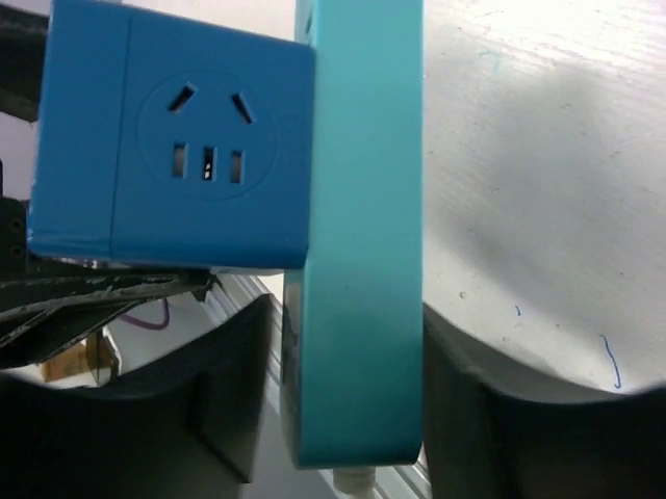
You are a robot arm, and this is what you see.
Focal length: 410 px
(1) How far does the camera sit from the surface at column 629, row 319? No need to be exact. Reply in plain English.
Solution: The camera is 17 cm from the surface at column 629, row 319.
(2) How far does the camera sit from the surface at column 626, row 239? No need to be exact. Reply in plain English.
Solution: The camera is 17 cm from the surface at column 626, row 239.
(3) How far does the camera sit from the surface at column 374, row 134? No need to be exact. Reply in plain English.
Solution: The camera is 10 cm from the surface at column 374, row 134.
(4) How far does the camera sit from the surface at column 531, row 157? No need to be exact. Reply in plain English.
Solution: The camera is 19 cm from the surface at column 531, row 157.
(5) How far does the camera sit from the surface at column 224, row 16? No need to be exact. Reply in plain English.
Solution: The camera is 36 cm from the surface at column 224, row 16.
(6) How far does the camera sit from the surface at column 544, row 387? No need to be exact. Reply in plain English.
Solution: The camera is 7 cm from the surface at column 544, row 387.
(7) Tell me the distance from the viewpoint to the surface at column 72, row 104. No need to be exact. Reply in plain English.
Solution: Depth: 9 cm.
